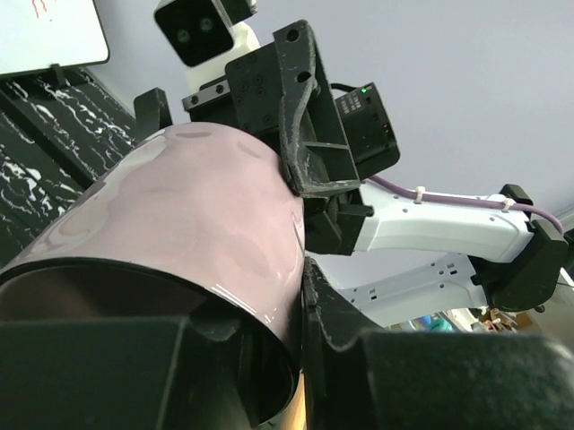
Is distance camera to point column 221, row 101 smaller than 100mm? no
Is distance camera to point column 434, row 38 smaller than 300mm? no
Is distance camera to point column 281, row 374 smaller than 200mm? yes
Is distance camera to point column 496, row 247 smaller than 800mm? yes
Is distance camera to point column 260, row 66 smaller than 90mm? no
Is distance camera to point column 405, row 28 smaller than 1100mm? yes
